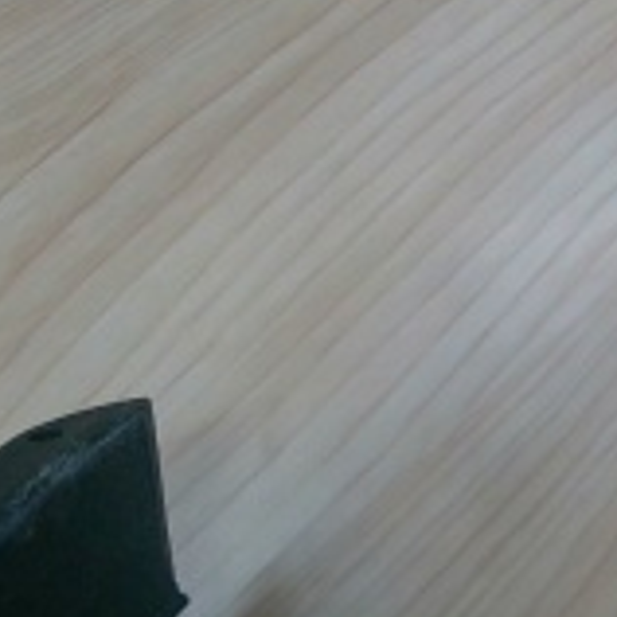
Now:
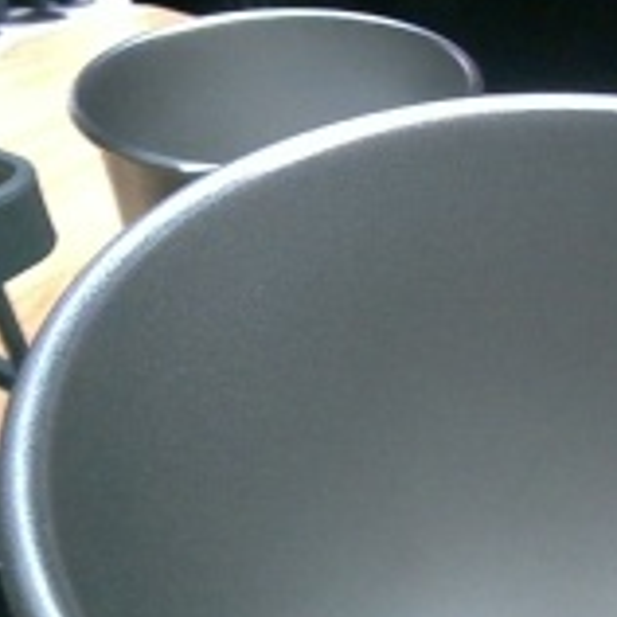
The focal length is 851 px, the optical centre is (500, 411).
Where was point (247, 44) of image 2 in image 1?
out of view
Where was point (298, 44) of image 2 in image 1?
out of view
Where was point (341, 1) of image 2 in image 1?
out of view
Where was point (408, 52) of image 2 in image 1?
out of view
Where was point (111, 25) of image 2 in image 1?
out of view
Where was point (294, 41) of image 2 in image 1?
out of view
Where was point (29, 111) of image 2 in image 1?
out of view
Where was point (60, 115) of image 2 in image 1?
out of view
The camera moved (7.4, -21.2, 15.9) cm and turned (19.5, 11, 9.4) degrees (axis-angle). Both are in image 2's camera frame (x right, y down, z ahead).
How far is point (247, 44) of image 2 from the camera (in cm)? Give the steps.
Match in image 1: out of view, so can't triangulate
Depth ≈ 19.4 cm
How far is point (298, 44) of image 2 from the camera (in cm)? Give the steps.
Match in image 1: out of view, so can't triangulate
Depth ≈ 19.7 cm
